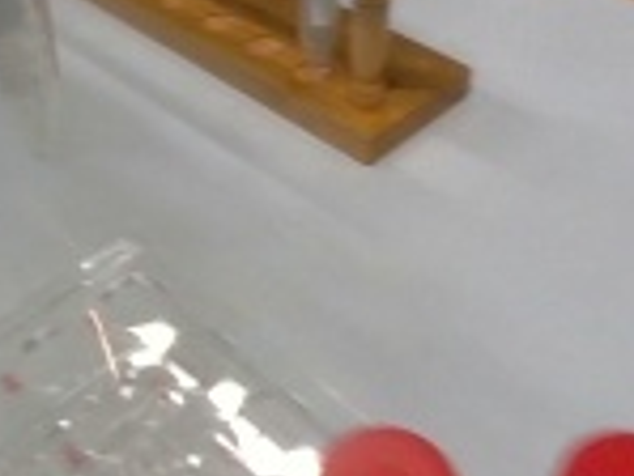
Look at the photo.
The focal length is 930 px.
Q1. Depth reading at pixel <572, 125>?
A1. 39.3 cm.

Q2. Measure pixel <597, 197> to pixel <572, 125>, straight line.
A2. 4.5 cm.

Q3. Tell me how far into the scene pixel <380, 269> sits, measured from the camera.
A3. 33.3 cm.

